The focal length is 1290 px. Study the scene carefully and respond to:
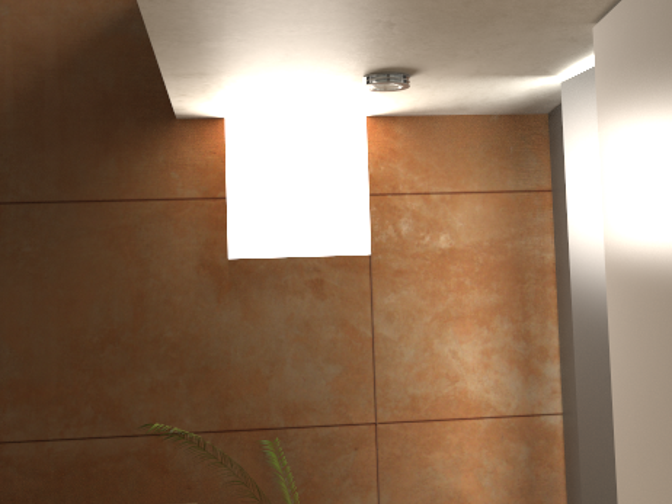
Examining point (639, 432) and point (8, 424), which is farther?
point (8, 424)

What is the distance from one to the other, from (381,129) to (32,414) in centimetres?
185

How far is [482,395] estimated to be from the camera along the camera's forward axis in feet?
18.0

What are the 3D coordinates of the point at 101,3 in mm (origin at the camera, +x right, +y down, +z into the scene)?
(-982, -1049, 5527)

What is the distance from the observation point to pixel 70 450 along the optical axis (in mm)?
5384

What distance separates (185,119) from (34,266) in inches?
33.9

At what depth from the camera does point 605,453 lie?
4468mm

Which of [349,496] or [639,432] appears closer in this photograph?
[639,432]

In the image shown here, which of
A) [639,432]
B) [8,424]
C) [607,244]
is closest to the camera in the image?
[639,432]

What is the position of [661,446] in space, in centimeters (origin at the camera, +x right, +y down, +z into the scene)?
(88, 53, 344)

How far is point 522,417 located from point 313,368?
921 mm

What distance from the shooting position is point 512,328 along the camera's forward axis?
553cm

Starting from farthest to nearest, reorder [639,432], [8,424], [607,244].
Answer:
[8,424] → [607,244] → [639,432]

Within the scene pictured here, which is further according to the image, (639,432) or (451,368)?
(451,368)

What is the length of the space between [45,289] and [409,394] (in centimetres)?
156

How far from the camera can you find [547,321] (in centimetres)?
554

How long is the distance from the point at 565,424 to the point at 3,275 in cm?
241

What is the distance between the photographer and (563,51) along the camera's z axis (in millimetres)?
4399

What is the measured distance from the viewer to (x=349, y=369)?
5477mm

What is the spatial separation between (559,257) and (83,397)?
2.06m

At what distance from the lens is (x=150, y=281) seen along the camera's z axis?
5454mm

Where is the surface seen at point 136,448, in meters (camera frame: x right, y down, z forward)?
(-0.81, 0.80, 5.40)

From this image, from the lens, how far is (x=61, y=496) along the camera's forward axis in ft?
17.6
